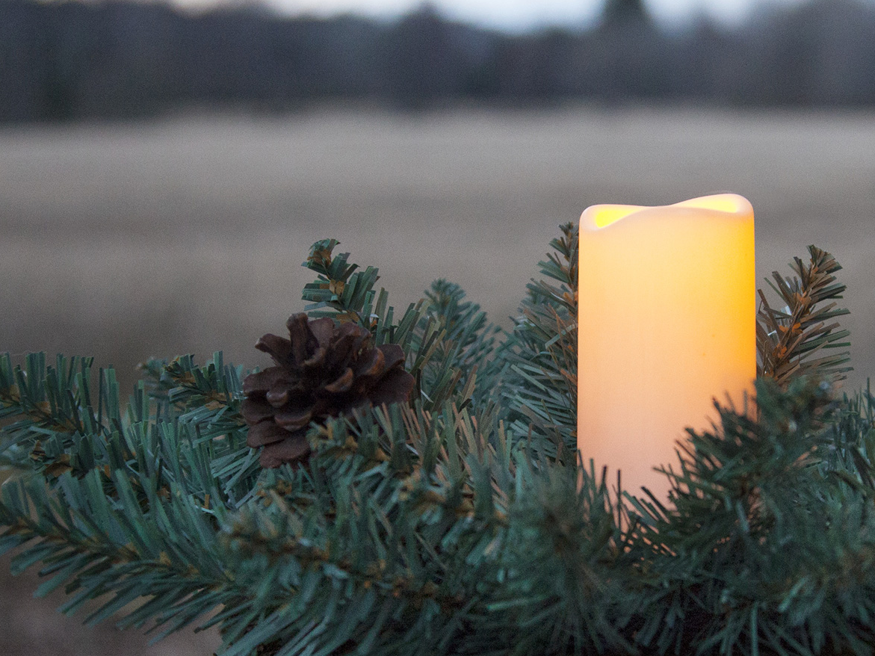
What's the spatial distance between the pine cone at pixel (317, 383) and the artificial fir branch at pixel (547, 356)?
(A) 13.8cm (B) 28.3cm
Answer: (A)
Okay, and how long is the pine cone?
(A) 6.9cm (B) 13.9cm
Answer: (A)
Width across the led candle at pixel (660, 329), please.
(A) 31.0cm (B) 3.7cm (C) 7.6cm (D) 15.3cm
Answer: (C)
What's the camera depth reading for the artificial fir branch at pixel (547, 356)?
(A) 43.5cm (B) 204.5cm (C) 72.9cm (D) 122.1cm
Answer: (C)
